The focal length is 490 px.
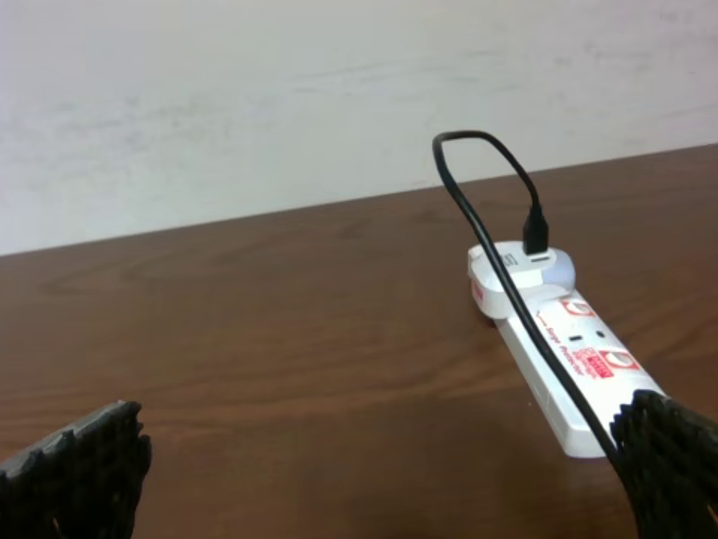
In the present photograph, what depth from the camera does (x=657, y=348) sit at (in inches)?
12.96

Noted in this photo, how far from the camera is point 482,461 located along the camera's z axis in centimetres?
27.4

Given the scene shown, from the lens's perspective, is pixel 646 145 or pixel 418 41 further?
pixel 646 145

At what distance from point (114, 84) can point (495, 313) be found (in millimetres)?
478

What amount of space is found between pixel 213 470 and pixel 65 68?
18.51 inches

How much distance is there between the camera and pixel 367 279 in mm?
458

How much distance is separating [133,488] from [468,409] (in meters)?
0.249

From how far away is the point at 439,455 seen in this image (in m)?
0.282

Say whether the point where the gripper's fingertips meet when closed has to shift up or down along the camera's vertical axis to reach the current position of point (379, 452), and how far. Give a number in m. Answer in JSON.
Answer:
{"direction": "down", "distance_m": 0.075}

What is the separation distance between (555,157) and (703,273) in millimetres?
271

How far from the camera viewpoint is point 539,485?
25.6 cm

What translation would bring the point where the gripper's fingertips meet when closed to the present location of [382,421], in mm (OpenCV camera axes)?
(13, 63, 216)

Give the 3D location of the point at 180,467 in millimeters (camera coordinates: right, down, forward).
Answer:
(-111, 124, 303)

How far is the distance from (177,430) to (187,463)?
3.2 centimetres

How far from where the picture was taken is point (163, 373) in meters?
0.384

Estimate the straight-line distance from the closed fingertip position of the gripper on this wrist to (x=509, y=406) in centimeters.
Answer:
23.5

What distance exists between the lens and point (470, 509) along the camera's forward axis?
251mm

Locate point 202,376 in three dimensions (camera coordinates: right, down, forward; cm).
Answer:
(-11.9, 8.2, 37.4)

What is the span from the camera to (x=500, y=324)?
0.357 metres

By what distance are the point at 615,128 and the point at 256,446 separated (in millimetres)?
567

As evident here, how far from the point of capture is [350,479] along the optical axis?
0.278 m

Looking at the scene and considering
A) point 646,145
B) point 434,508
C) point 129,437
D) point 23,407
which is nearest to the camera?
point 129,437

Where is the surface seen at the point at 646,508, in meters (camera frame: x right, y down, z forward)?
(0.050, 0.042, 0.083)

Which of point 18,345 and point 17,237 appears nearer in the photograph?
point 18,345

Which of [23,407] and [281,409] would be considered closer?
[281,409]

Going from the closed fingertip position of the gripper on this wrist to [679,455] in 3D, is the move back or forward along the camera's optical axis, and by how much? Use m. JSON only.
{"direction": "back", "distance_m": 0.022}

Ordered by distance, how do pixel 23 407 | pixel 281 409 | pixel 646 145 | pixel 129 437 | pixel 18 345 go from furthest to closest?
pixel 646 145 → pixel 18 345 → pixel 23 407 → pixel 281 409 → pixel 129 437
